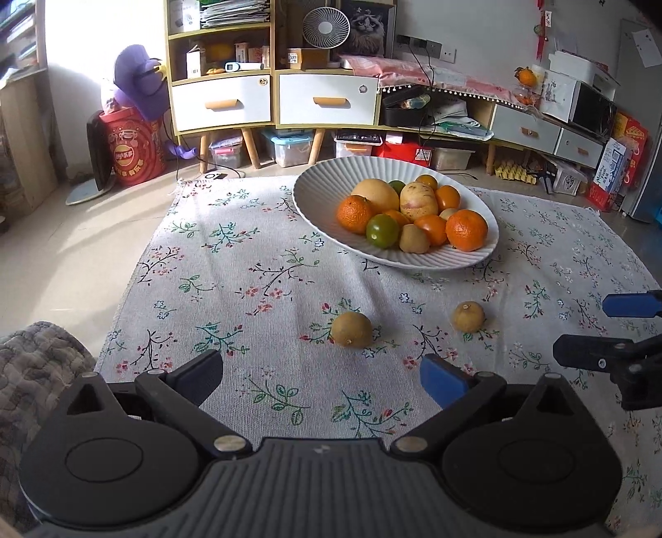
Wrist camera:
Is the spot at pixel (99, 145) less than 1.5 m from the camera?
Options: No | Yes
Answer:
Yes
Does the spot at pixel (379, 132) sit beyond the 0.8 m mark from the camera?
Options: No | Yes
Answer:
Yes
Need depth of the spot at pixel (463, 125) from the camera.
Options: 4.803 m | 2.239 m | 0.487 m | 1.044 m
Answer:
1.044 m
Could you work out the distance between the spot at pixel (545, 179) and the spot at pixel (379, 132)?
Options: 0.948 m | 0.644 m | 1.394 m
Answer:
0.948 m
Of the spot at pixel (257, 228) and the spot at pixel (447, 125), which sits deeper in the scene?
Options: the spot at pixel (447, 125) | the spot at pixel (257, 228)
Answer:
the spot at pixel (447, 125)
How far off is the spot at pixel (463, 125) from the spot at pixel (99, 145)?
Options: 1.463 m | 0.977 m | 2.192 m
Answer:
1.463 m
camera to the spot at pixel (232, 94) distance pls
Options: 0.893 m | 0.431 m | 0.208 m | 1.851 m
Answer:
0.893 m
